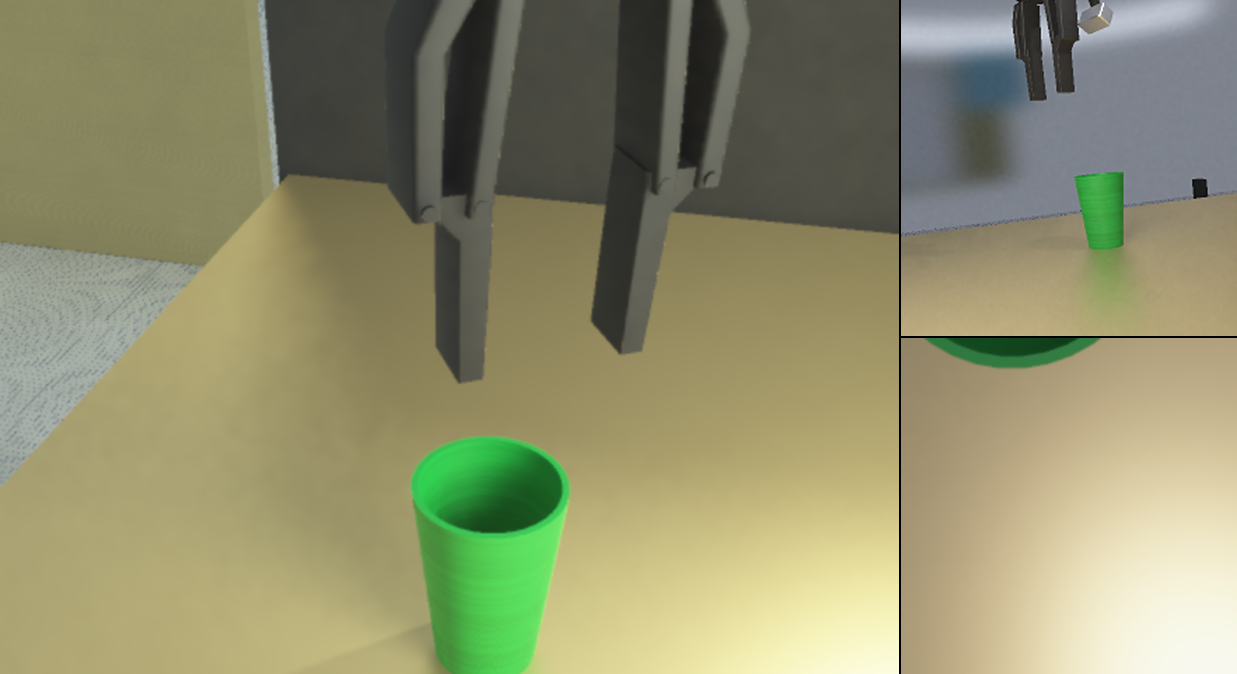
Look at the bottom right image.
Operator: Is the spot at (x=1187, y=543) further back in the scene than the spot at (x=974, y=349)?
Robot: Yes.
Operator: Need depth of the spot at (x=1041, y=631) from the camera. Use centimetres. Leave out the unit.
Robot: 35.3
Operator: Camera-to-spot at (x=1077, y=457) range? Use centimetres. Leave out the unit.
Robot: 32.2
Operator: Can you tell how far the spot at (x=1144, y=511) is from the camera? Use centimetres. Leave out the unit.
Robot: 33.4
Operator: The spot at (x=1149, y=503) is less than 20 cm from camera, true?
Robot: No.
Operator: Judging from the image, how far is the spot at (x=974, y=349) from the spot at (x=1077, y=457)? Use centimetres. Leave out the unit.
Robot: 12.1
